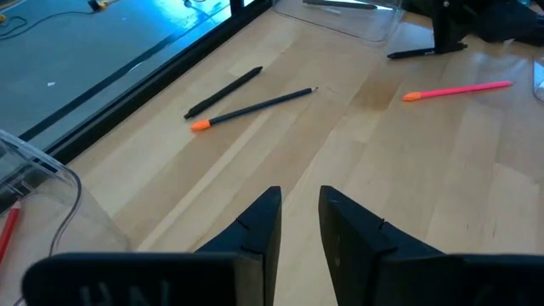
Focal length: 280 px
From the wrist camera view, how far is the pencil near (x=255, y=106) from the fingertips? (Unit: millimeters) No need to be exact. Don't use digits. Two hundred eighty-two millimetres
